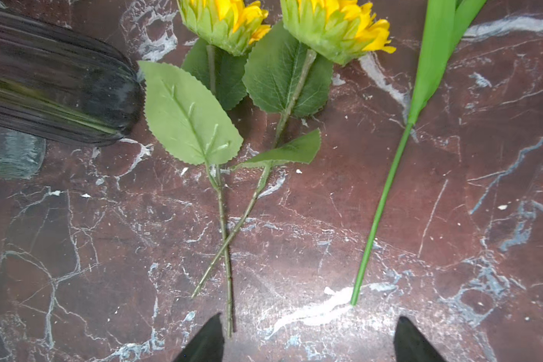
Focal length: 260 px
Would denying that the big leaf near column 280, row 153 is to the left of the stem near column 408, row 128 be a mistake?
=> Yes
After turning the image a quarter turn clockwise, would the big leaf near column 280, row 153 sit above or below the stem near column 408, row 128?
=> Above
